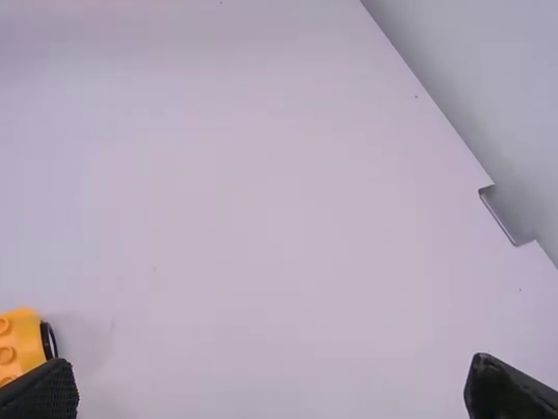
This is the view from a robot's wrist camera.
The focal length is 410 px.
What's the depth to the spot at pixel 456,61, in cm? 45.7 cm.
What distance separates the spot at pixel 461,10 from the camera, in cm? 43.9 cm.
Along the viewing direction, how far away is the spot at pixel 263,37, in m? 0.436 m.
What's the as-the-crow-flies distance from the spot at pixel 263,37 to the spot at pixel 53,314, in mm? 335 mm.
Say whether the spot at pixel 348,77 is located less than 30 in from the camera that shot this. Yep.
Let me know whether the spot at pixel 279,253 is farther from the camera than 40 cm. Nope.
